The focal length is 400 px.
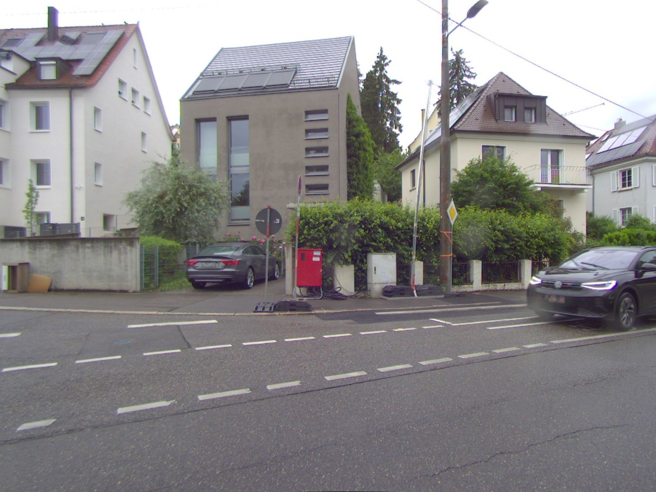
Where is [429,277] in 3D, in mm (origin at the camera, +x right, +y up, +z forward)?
(3204, -958, 12589)

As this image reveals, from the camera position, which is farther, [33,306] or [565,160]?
[565,160]

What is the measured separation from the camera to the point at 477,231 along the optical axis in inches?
516

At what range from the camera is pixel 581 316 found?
8527mm

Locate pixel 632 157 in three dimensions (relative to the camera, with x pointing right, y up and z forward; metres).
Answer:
(23.89, 6.70, 30.61)

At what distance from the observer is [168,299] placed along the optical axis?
387 inches

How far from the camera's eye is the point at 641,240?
58.8ft

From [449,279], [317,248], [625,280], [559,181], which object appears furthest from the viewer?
[559,181]

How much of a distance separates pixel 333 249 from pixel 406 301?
252cm

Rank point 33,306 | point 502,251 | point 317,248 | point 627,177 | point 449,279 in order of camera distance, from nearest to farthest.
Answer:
point 33,306
point 317,248
point 449,279
point 502,251
point 627,177

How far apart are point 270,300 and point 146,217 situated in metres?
8.25

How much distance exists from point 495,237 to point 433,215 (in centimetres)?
284

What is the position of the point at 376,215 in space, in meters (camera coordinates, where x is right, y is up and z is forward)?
(1.44, 0.85, 11.80)

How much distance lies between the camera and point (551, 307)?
8516 millimetres

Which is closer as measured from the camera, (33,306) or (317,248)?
(33,306)

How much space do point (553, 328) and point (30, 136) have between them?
26.5 metres

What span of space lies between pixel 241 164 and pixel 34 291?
10360 millimetres

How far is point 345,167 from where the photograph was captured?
20.7 metres

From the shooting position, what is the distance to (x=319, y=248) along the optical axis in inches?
450

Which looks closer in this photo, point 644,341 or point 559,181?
point 644,341

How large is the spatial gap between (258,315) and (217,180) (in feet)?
30.9

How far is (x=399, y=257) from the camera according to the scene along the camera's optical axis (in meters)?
12.1

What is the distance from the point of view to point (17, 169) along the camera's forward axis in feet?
75.1
